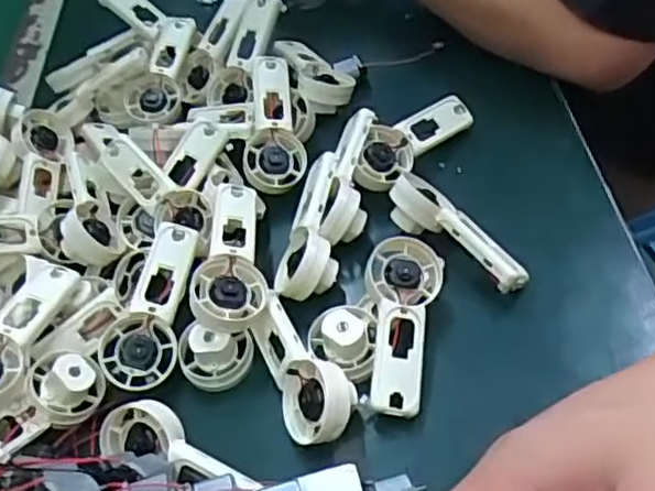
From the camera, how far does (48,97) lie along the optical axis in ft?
1.76

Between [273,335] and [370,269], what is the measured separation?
0.06 metres

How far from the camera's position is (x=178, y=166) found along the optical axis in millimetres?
442

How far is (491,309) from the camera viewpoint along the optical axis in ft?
1.24

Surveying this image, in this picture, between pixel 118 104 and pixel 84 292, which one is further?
pixel 118 104

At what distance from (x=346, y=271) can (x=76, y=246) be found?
0.16 metres

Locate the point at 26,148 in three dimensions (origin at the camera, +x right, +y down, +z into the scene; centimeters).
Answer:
(-20.0, -6.5, 46.0)

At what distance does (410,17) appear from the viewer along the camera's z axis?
54.3 cm

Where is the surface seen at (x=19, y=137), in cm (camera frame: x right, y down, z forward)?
(-20.7, -7.3, 46.4)

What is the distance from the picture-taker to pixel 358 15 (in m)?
0.57

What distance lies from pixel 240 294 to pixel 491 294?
137mm

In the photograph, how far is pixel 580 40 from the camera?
1.450 ft

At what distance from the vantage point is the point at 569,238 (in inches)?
15.66

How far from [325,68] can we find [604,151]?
29.0 cm

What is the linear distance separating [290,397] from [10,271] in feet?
0.65

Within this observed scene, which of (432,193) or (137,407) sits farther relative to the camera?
(432,193)

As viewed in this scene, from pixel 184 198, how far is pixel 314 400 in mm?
150

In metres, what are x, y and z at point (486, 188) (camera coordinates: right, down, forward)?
(0.098, -0.035, 0.431)

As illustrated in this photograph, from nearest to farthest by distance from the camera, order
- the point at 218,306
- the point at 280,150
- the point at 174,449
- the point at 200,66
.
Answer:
the point at 174,449 → the point at 218,306 → the point at 280,150 → the point at 200,66

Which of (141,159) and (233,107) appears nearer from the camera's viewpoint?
(141,159)

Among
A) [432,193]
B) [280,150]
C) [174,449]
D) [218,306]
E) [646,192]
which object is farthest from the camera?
[646,192]

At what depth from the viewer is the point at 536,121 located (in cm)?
46.5

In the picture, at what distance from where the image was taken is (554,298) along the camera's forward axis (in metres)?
0.38
